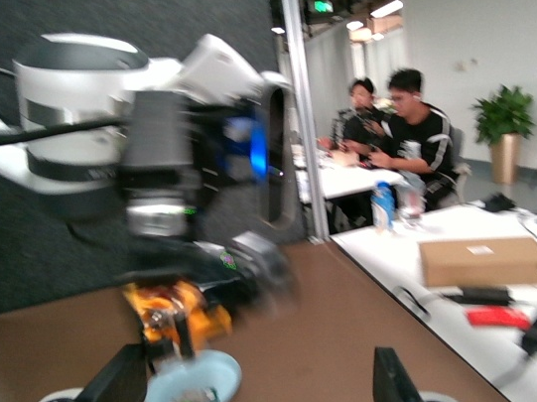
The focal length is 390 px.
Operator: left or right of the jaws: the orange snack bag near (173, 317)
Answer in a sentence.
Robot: For alignment with the orange snack bag near (173, 317), the direction of travel is left.
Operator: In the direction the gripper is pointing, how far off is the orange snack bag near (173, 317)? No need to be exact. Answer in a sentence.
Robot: The forward distance from the fingertips along the gripper's axis to the orange snack bag near (173, 317) is 3 centimetres.
